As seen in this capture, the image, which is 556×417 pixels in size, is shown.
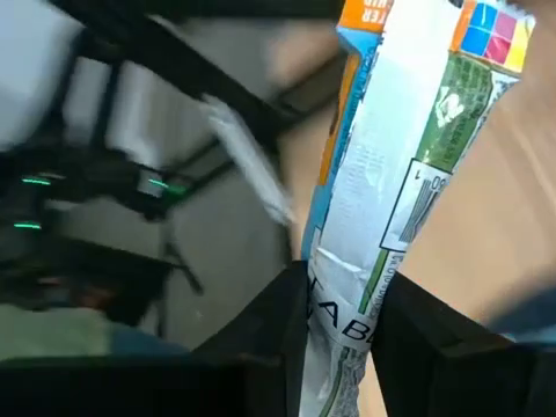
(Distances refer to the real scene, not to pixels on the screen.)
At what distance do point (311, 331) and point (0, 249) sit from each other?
1.408ft

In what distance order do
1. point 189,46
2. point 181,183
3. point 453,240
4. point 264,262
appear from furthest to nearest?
point 181,183 → point 264,262 → point 189,46 → point 453,240

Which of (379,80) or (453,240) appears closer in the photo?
(379,80)

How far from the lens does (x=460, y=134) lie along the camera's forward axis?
71 mm

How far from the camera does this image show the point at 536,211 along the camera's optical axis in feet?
0.845

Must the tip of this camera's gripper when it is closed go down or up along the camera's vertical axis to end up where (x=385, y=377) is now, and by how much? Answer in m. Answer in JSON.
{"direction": "down", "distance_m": 0.018}

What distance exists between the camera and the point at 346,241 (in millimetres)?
84

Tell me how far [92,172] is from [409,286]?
51.3 centimetres

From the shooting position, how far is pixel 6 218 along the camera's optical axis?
425mm

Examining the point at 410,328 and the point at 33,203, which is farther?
the point at 33,203

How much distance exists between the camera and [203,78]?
386mm

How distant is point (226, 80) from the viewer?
400 millimetres

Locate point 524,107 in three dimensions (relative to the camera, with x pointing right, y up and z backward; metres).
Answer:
(0.197, 0.081, -0.287)

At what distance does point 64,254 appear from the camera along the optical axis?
0.416 m

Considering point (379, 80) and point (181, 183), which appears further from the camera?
point (181, 183)

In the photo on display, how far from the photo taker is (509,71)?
2.67 inches

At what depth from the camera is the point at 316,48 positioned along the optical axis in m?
0.473

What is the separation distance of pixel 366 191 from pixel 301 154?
365 millimetres

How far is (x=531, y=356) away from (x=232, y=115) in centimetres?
40.3

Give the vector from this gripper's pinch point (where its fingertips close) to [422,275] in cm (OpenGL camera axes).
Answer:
(10.1, -3.5, -19.0)

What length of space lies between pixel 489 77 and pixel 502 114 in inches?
10.88

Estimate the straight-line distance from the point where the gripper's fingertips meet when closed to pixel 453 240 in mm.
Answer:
221

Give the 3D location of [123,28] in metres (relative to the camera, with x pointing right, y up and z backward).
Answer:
(-0.132, 0.155, -0.328)

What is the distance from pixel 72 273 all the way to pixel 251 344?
17.28 inches

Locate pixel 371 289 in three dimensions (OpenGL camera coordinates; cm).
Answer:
(2.1, -1.8, -8.5)

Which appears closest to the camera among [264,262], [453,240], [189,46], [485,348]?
[485,348]

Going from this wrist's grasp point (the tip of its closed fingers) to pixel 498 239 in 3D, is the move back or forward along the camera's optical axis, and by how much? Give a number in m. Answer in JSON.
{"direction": "forward", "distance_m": 0.160}
